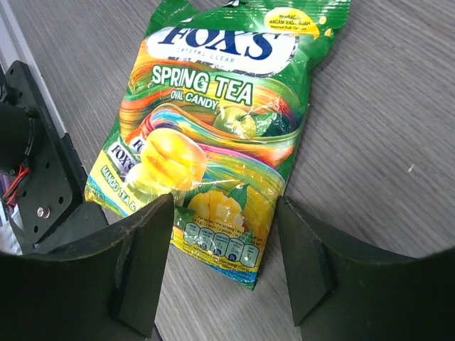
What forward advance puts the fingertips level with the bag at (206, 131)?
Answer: 3.2 centimeters
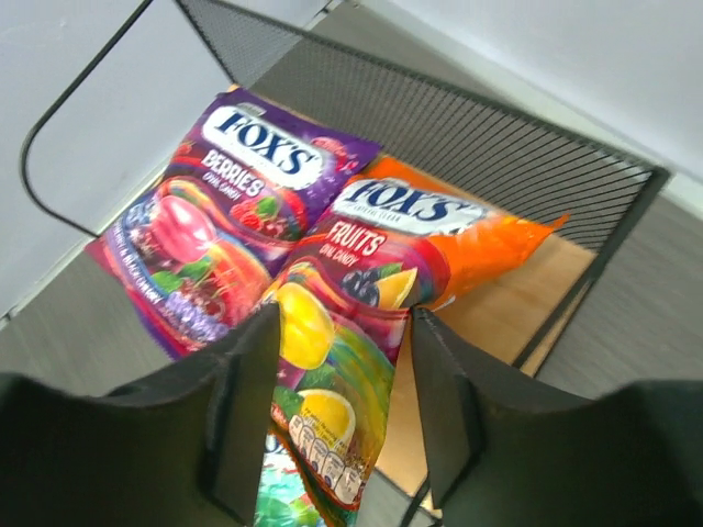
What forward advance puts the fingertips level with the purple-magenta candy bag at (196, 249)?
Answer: 8.5 centimeters
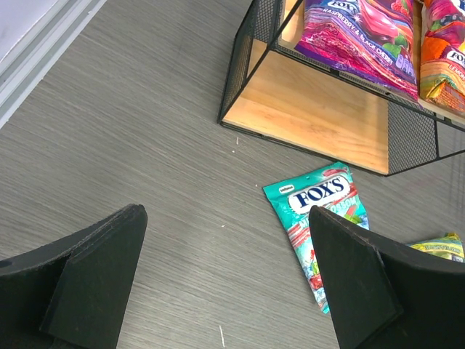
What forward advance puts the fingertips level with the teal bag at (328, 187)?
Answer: 15.5 centimeters
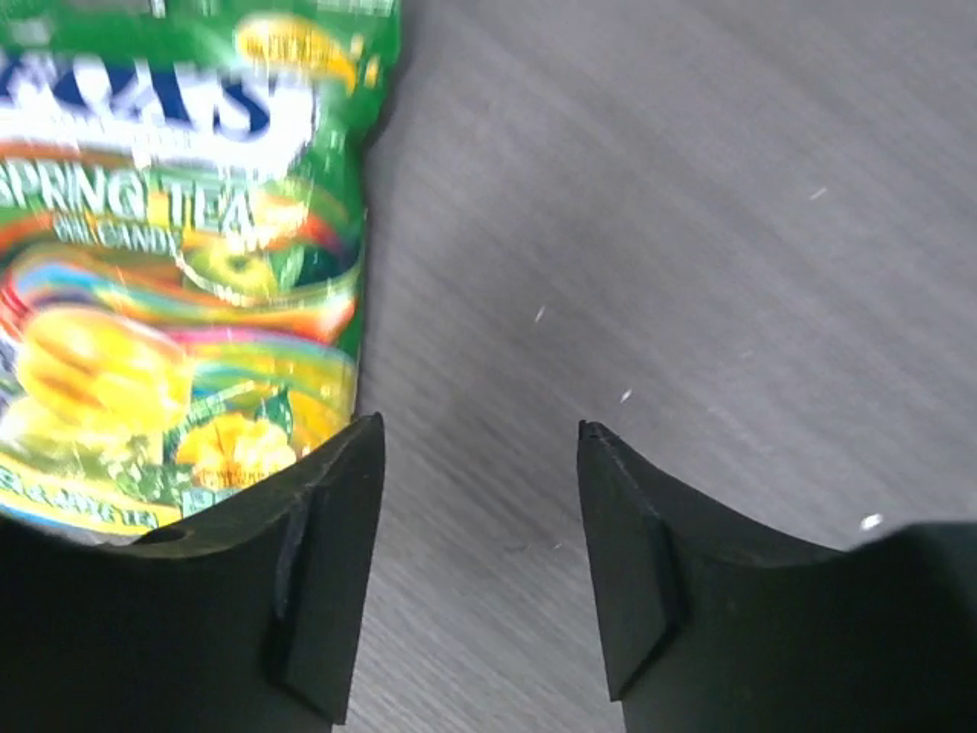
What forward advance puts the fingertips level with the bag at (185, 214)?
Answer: 4.5 centimeters
